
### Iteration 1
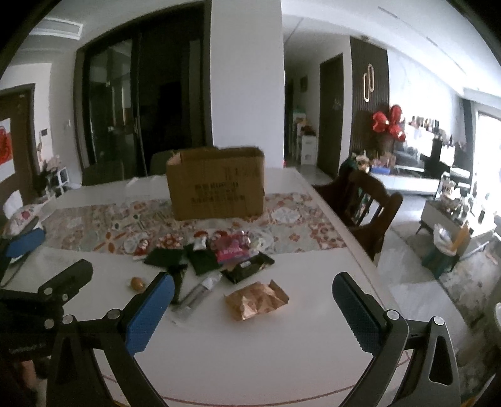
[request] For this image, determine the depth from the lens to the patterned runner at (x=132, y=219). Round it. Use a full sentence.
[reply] The estimated depth of the patterned runner at (x=132, y=219) from the camera is 49cm.
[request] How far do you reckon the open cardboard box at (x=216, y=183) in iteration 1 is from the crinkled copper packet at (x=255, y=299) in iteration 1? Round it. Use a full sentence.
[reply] Measured in 3D, the distance from the open cardboard box at (x=216, y=183) in iteration 1 to the crinkled copper packet at (x=255, y=299) in iteration 1 is 28cm.

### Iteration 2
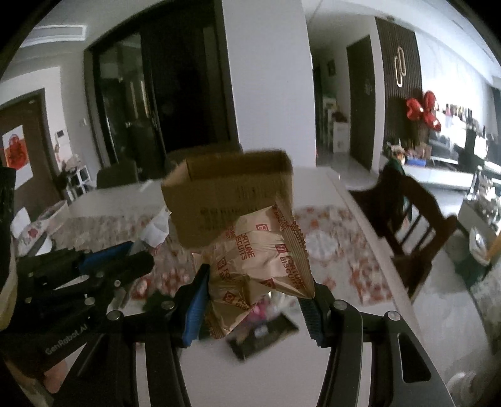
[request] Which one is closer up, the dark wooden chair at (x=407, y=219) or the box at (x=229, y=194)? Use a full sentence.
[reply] Between the dark wooden chair at (x=407, y=219) and the box at (x=229, y=194), the one closer to the camera is the box.
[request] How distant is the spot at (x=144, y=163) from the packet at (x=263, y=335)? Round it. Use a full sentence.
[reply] The packet at (x=263, y=335) and the spot at (x=144, y=163) sit about 199cm from each other.
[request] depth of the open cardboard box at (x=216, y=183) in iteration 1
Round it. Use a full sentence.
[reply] Looking through the camera, the open cardboard box at (x=216, y=183) in iteration 1 is about 44cm away.

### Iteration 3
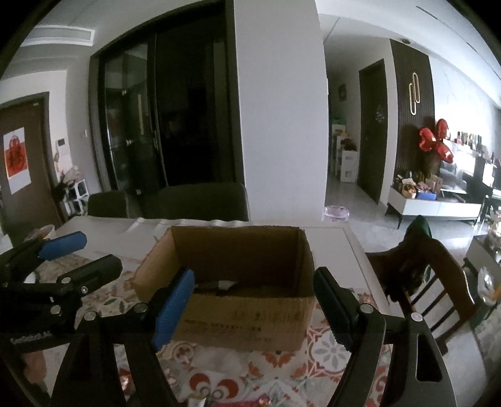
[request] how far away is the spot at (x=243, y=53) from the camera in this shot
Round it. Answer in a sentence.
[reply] The distance from the camera to the spot at (x=243, y=53) comes out to 95cm.
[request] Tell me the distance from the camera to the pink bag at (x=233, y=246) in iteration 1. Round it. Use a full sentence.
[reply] The estimated depth of the pink bag at (x=233, y=246) in iteration 1 from the camera is 35cm.

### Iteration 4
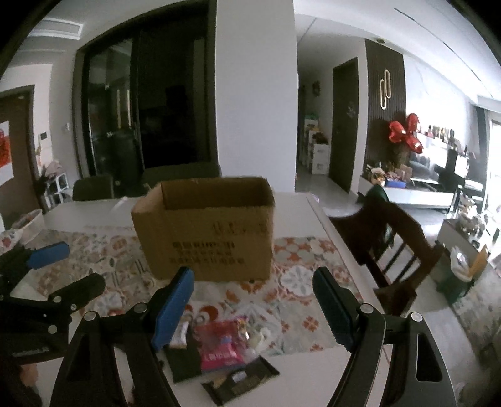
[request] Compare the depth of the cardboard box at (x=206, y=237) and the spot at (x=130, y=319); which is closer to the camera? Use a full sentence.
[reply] Comparing the cardboard box at (x=206, y=237) with the spot at (x=130, y=319), the nearer to the camera is the spot at (x=130, y=319).
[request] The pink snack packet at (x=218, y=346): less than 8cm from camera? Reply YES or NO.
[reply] NO
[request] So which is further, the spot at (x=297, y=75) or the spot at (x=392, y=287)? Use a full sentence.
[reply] Checking the spot at (x=297, y=75) against the spot at (x=392, y=287), the farther from the camera turns out to be the spot at (x=297, y=75).

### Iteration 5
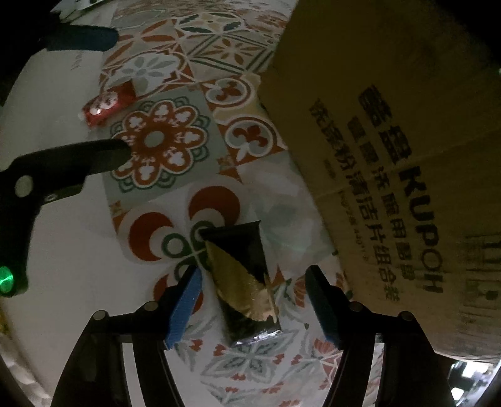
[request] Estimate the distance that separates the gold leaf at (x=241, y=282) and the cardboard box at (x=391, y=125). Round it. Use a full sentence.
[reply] distance from the gold leaf at (x=241, y=282) to the cardboard box at (x=391, y=125) is roughly 12cm
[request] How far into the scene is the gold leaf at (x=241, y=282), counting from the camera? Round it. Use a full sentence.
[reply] From the lens, the gold leaf at (x=241, y=282) is about 12cm away.
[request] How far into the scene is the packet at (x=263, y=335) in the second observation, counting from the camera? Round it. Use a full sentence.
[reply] The camera is separated from the packet at (x=263, y=335) in the second observation by 22cm.
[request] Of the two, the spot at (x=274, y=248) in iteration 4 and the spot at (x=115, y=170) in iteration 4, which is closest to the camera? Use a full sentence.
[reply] In the depth comparison of the spot at (x=274, y=248) in iteration 4 and the spot at (x=115, y=170) in iteration 4, the closer one is the spot at (x=274, y=248) in iteration 4.

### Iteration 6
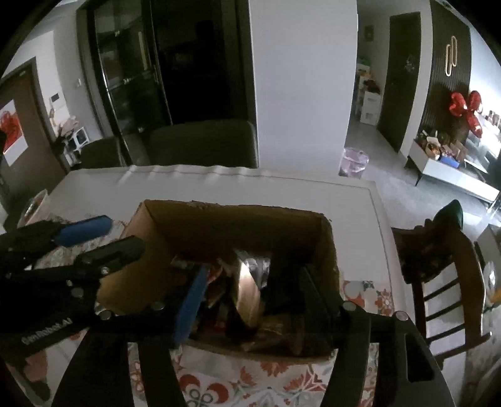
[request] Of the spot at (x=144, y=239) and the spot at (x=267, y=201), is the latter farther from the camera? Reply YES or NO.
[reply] YES
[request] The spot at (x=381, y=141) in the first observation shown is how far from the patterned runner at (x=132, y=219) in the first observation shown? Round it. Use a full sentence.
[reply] The direct distance between the patterned runner at (x=132, y=219) in the first observation shown and the spot at (x=381, y=141) in the first observation shown works out to 293cm.
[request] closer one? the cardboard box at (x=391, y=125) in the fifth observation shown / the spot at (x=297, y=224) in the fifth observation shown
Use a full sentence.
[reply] Weighing the cardboard box at (x=391, y=125) in the fifth observation shown against the spot at (x=297, y=224) in the fifth observation shown for camera distance, the nearer is the cardboard box at (x=391, y=125) in the fifth observation shown.
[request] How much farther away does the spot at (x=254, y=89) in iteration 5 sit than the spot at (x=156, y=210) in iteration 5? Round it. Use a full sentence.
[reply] Depth-wise, the spot at (x=254, y=89) in iteration 5 exceeds the spot at (x=156, y=210) in iteration 5 by 3cm.
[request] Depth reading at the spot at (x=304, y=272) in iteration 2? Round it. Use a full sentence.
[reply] The spot at (x=304, y=272) in iteration 2 lies at roughly 9cm from the camera.
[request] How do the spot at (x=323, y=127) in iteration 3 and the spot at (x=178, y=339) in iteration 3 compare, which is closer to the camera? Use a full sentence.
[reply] Between the spot at (x=323, y=127) in iteration 3 and the spot at (x=178, y=339) in iteration 3, the lens is nearest to the spot at (x=178, y=339) in iteration 3.
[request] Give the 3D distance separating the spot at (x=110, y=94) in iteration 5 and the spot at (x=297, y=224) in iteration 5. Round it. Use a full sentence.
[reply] The 3D distance between the spot at (x=110, y=94) in iteration 5 and the spot at (x=297, y=224) in iteration 5 comes to 19cm.
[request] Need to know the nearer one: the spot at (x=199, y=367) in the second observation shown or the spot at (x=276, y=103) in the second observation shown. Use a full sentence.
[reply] When the spot at (x=199, y=367) in the second observation shown and the spot at (x=276, y=103) in the second observation shown are compared by distance to the camera, the closer is the spot at (x=199, y=367) in the second observation shown.
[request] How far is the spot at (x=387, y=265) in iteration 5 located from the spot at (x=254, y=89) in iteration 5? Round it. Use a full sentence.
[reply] A string stretched from the spot at (x=387, y=265) in iteration 5 to the spot at (x=254, y=89) in iteration 5 would measure 18cm.
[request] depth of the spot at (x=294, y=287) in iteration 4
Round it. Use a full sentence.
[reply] From the lens, the spot at (x=294, y=287) in iteration 4 is about 33cm away.
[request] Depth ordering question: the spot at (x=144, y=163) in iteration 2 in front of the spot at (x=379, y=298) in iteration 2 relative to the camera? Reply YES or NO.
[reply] NO
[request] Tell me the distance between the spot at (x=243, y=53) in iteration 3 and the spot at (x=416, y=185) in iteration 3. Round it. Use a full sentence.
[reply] The vector from the spot at (x=243, y=53) in iteration 3 to the spot at (x=416, y=185) in iteration 3 has a length of 214cm.
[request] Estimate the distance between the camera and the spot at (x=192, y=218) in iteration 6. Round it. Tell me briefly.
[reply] The depth of the spot at (x=192, y=218) in iteration 6 is 23cm.
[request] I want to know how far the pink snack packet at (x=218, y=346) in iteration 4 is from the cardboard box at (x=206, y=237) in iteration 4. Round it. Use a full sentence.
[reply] The real-world distance between the pink snack packet at (x=218, y=346) in iteration 4 and the cardboard box at (x=206, y=237) in iteration 4 is approximately 16cm.
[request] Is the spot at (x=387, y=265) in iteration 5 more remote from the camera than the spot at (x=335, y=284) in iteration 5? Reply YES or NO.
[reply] NO
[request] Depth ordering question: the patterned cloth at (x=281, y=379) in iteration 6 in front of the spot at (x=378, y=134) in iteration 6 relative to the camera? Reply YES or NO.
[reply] YES
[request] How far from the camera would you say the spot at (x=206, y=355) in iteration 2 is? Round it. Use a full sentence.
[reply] The camera depth at the spot at (x=206, y=355) in iteration 2 is 20cm.
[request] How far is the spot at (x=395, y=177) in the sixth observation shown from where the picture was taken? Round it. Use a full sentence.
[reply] From where the picture was taken, the spot at (x=395, y=177) in the sixth observation shown is about 165cm away.
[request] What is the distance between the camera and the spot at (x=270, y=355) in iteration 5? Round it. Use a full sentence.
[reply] From the lens, the spot at (x=270, y=355) in iteration 5 is about 12cm away.
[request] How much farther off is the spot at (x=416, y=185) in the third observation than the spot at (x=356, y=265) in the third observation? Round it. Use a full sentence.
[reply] The spot at (x=416, y=185) in the third observation is more remote from the camera than the spot at (x=356, y=265) in the third observation by 116cm.
